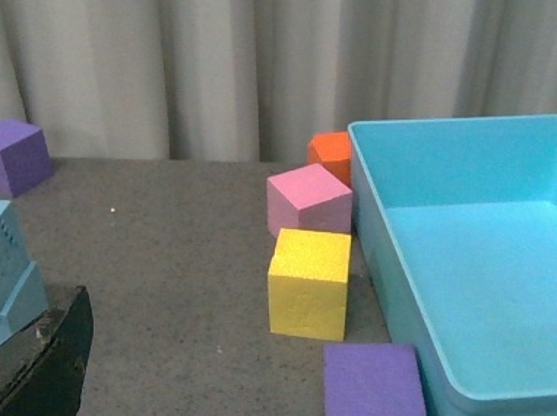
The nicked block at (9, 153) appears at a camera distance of 62.1 cm.
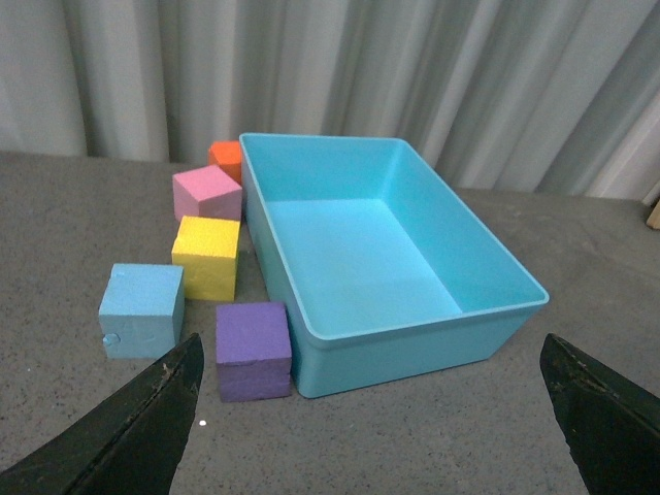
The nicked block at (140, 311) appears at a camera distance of 32.6 cm.
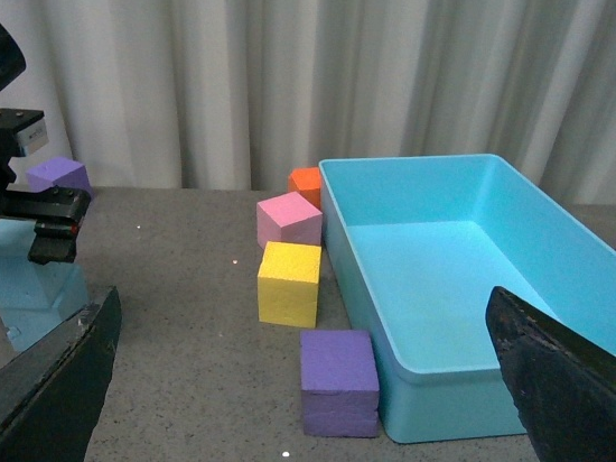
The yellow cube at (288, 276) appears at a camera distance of 42.6 cm.
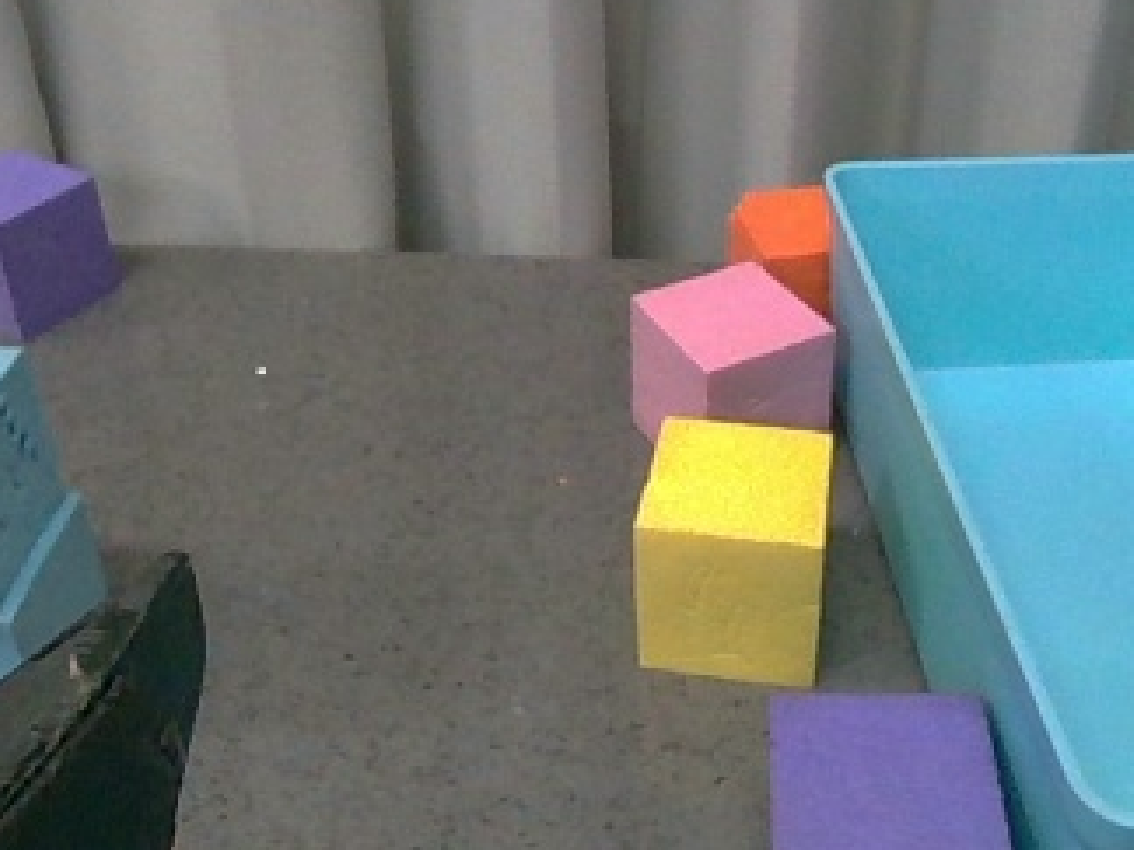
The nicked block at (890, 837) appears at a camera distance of 33.7 cm.
